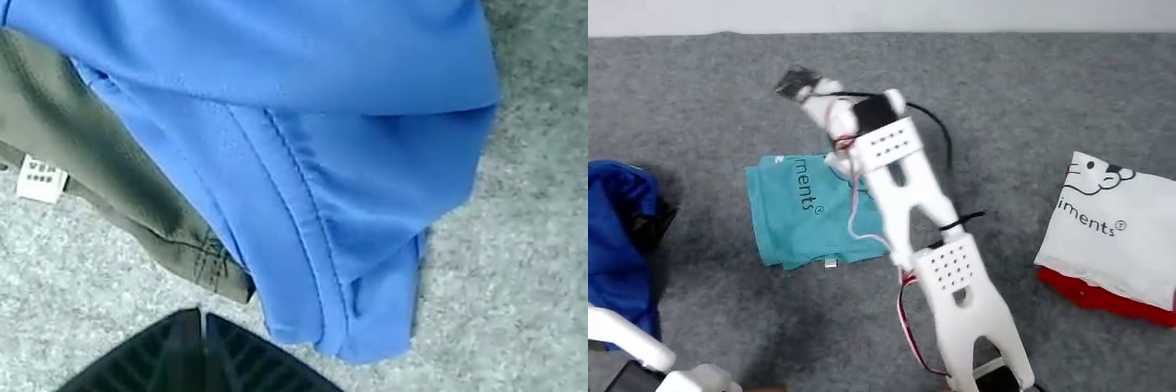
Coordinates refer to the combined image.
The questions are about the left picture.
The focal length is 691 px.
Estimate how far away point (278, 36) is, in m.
0.154
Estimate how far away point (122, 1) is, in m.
0.161
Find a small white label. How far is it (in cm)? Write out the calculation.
Pixel: (40, 177)
Endpoints: (18, 174), (63, 189)
Span in pixels = √((63 − 18)² + (189 − 174)²) = 47 px
True span ≈ 1.6 cm
Distance from the camera = focal length × true span ÷ span in pixels = 691 × 1.6 ÷ 47 = 23.5 cm
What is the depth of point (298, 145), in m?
0.177
